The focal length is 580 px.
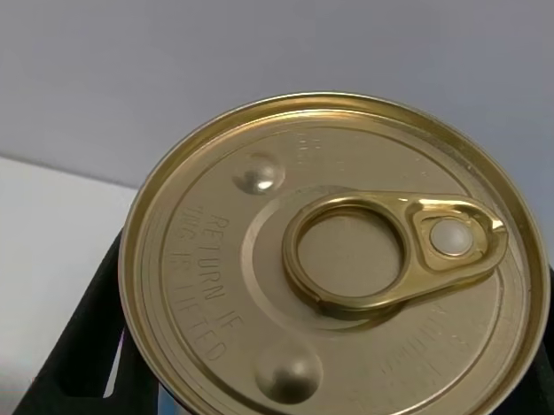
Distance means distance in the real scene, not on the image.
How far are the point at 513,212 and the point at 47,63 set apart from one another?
286 mm

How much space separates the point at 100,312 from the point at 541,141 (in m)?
0.224

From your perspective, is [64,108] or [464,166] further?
[64,108]

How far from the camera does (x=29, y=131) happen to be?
36.5 cm

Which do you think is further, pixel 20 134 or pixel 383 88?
pixel 20 134

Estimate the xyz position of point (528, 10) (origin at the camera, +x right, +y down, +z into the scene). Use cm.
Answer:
(9.2, -7.2, 21.8)

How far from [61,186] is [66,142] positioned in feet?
0.103

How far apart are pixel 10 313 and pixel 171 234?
10.25 inches

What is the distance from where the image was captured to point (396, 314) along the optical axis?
0.276 ft

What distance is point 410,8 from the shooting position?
0.759 feet

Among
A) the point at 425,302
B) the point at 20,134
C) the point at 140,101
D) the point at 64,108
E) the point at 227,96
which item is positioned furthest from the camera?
the point at 20,134

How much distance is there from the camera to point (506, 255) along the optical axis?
9.1 centimetres

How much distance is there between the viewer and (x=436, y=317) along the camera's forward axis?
3.33 inches

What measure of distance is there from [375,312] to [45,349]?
0.260 m

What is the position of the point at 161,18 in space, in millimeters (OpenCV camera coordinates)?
(-54, -87, 271)

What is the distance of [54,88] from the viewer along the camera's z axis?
0.330 metres

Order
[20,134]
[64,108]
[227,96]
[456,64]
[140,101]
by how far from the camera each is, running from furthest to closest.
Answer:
[20,134]
[64,108]
[140,101]
[227,96]
[456,64]

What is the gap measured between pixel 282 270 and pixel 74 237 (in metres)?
0.287

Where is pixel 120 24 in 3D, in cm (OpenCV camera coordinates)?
(-7.5, -8.8, 28.1)

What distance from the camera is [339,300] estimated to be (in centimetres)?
8.1

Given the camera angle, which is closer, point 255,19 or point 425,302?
point 425,302

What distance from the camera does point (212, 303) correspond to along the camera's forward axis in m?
0.085

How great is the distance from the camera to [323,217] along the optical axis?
9.2 cm
